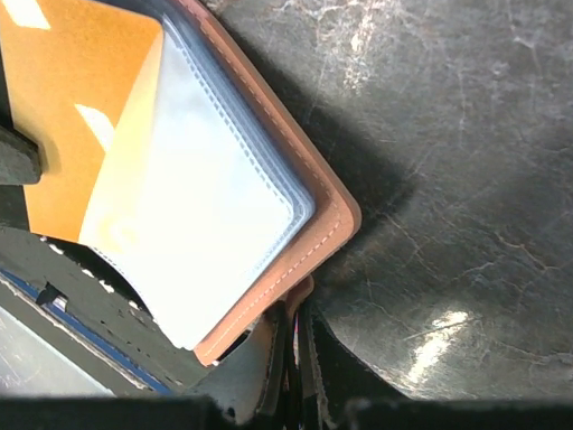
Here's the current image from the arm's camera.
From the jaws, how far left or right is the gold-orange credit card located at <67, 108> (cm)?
Left 5.8 centimetres
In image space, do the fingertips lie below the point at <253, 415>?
No
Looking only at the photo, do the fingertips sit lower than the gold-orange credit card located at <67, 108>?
Yes
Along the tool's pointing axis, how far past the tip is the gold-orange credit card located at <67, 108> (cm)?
2.6 centimetres
